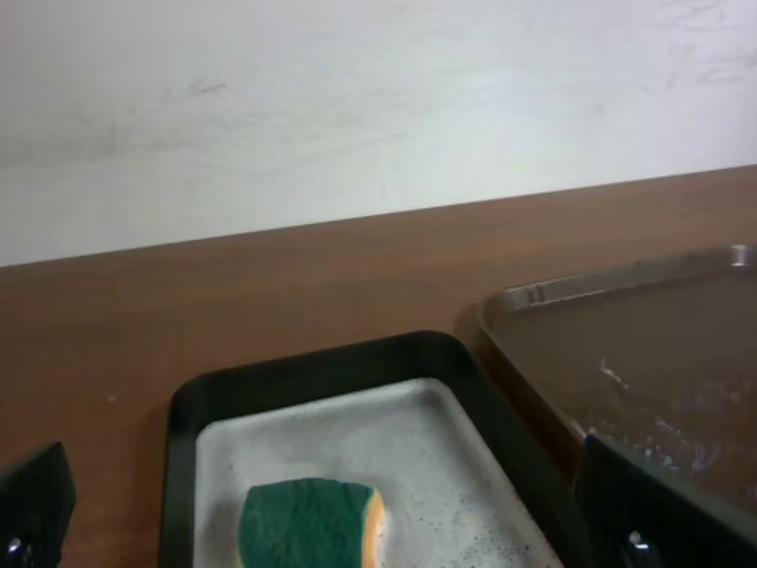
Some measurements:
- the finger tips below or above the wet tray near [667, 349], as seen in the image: Below
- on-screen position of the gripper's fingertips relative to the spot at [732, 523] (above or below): Above
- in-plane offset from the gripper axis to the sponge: Left: 0.7 cm, down: 12.8 cm
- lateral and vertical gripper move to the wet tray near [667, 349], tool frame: Right: 24.7 cm, down: 13.2 cm
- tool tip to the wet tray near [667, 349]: 36.9 cm
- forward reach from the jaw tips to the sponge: 9.1 cm
